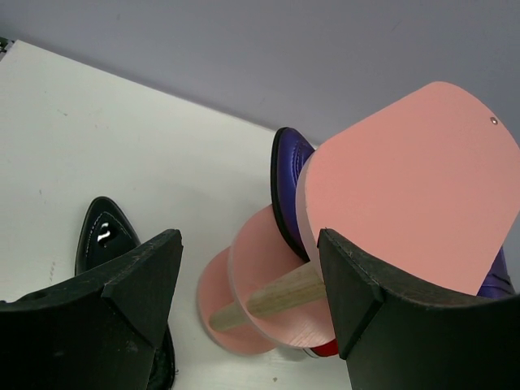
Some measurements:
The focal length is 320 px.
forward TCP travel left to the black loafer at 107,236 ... 0.17 m.
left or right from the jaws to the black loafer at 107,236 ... Left.
